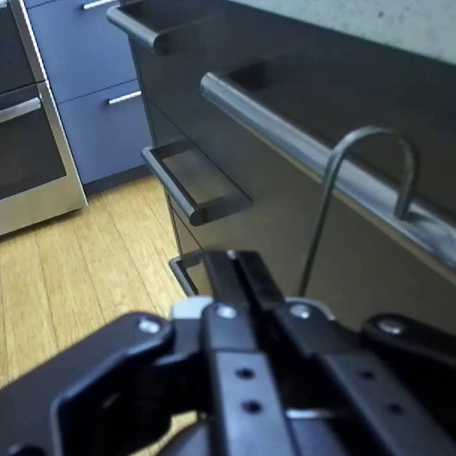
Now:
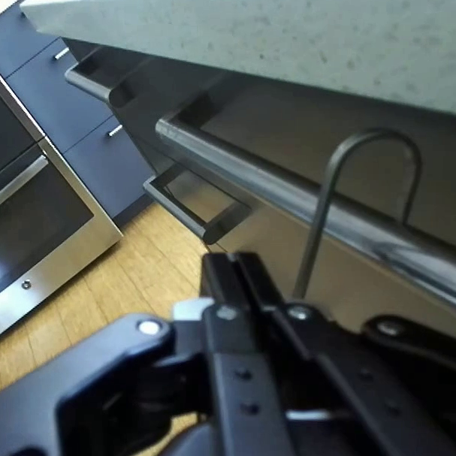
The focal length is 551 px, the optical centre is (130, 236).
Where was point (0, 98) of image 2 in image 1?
[15, 25]
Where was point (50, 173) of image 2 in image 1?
[37, 119]
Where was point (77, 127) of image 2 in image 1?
[80, 83]
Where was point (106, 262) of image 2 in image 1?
[61, 224]
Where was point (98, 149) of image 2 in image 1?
[93, 112]
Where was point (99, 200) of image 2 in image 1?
[76, 162]
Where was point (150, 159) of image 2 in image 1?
[155, 130]
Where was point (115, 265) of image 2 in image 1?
[69, 230]
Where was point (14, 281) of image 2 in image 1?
out of view
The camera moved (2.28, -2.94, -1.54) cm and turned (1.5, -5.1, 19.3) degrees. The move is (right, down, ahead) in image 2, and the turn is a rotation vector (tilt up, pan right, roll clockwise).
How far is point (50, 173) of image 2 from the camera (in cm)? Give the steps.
Match in image 1: (37, 119)
Lens distortion: small
With the camera's turn undone = (37, 119) rotated by (-1.5, 5.1, -19.3) degrees = (56, 164)
Shift in y = 164 - 173 = -9 px, too small to triangulate
Depth ~ 175.8 cm
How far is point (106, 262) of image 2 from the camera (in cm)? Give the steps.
Match in image 1: (61, 224)
Lens distortion: small
With the camera's turn undone = (61, 224) rotated by (-1.5, 5.1, -19.3) degrees = (112, 253)
Shift in y = 253 - 262 = -9 px, too small to triangulate
Depth ~ 186.2 cm
